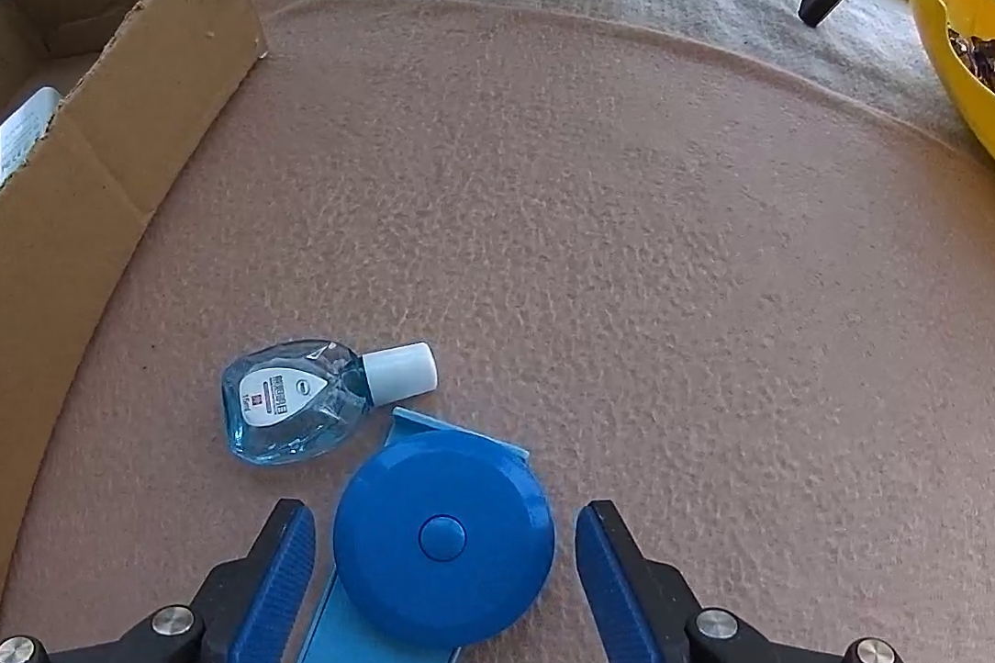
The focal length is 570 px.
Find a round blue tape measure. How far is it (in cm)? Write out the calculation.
Pixel: (442, 524)
Opposite edges: (336, 566), (549, 512)
Size in the image = √((549 - 336)² + (566 - 512)²) = 220 px
True size ≈ 4.9 cm
Depth = focal length · true size / size in the image = 570 · 4.9 / 220 = 12.7 cm
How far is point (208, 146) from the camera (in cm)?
19.0
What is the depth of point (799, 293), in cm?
15.6
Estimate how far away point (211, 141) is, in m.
0.191
